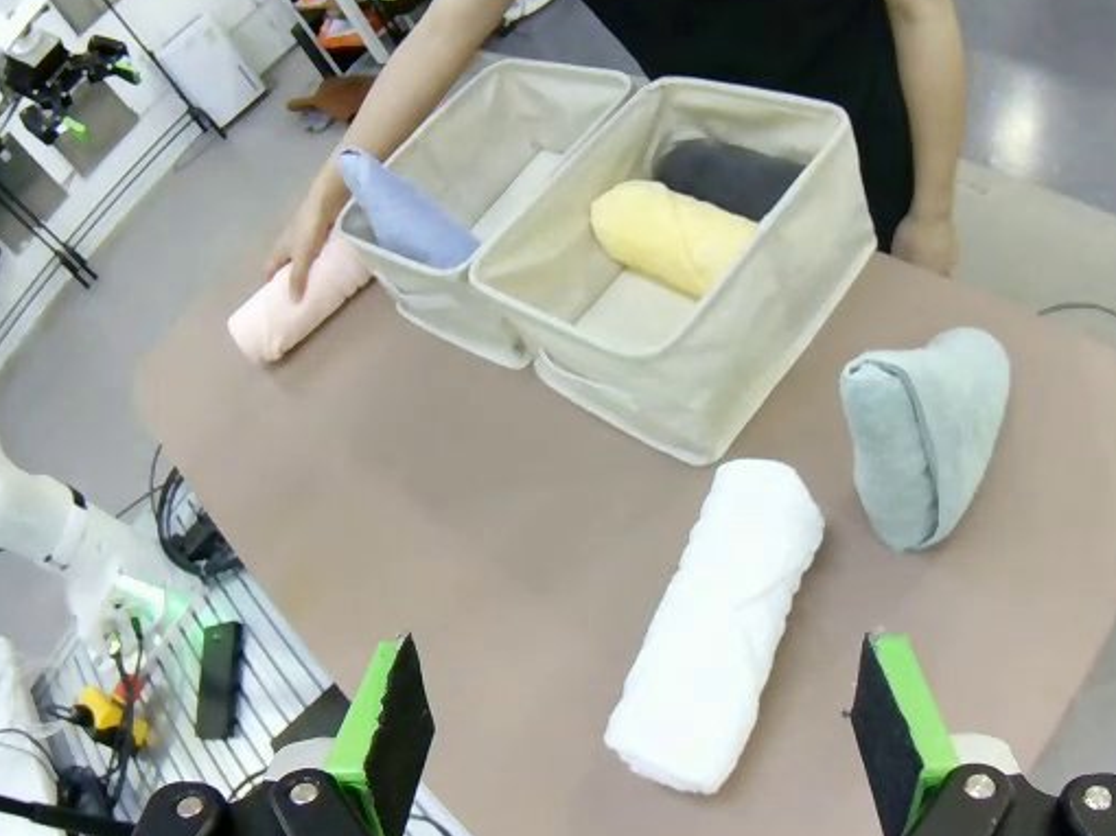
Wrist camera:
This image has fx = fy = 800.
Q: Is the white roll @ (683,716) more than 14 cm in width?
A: No
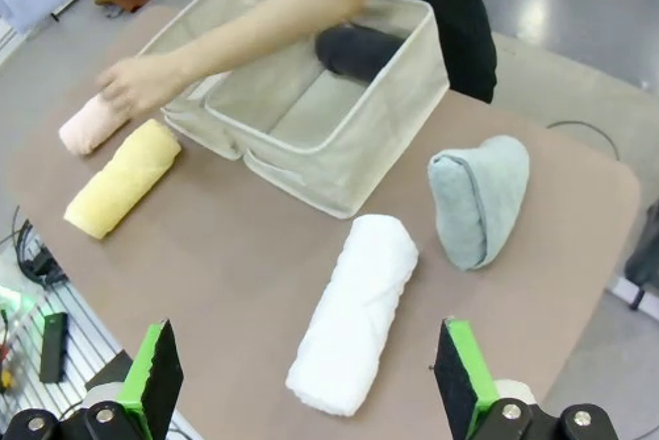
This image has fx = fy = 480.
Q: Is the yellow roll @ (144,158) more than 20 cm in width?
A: No
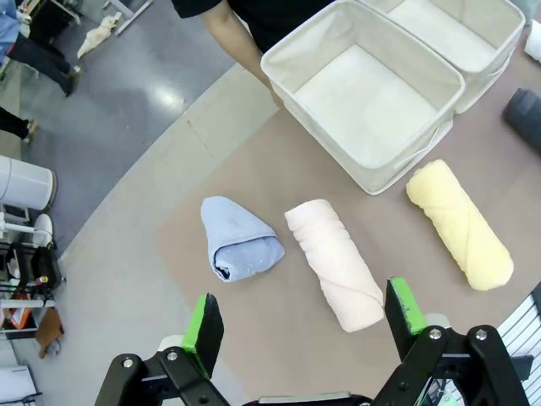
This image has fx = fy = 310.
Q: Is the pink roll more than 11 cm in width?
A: No
